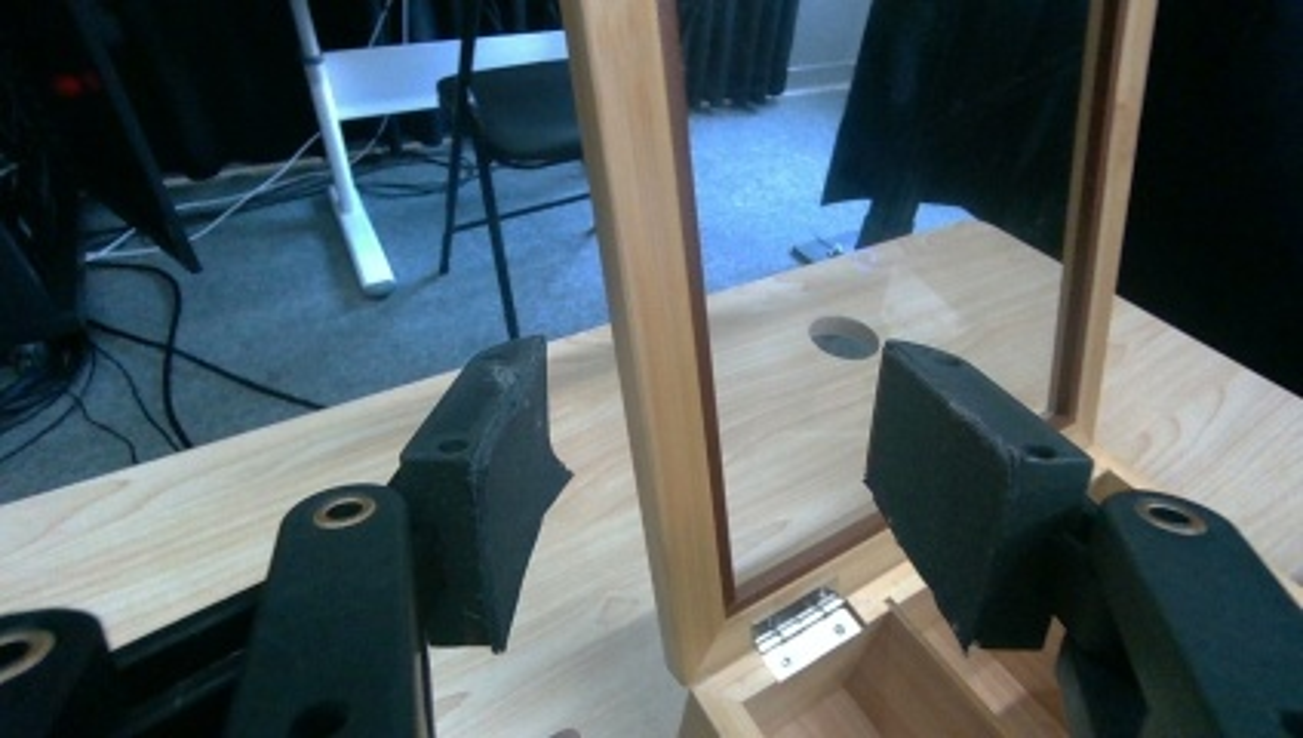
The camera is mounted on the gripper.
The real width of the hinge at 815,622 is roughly 1.8 centimetres.
